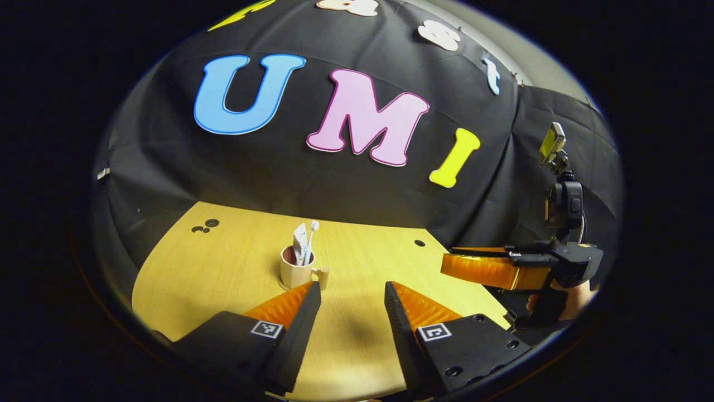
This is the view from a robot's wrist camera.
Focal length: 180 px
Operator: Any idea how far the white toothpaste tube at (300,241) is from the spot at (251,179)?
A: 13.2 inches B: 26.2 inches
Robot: A
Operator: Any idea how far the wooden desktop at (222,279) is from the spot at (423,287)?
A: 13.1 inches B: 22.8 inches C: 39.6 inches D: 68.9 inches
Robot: B
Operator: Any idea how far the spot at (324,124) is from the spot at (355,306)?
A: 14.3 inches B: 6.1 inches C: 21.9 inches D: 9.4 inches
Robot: C
